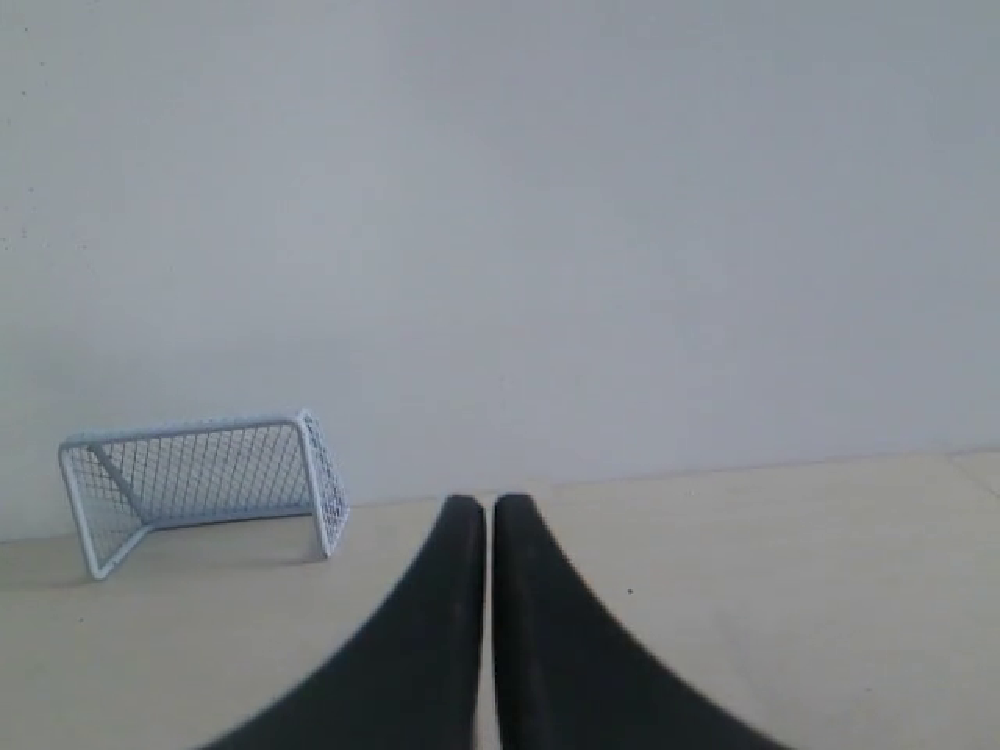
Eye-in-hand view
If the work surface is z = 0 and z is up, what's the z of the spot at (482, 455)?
39 mm

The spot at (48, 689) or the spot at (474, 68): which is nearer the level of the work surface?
the spot at (48, 689)

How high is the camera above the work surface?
321 mm

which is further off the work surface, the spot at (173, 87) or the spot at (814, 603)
the spot at (173, 87)

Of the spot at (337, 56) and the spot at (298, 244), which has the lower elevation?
the spot at (298, 244)

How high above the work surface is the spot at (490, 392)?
98 mm

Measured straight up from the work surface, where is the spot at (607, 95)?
333 mm

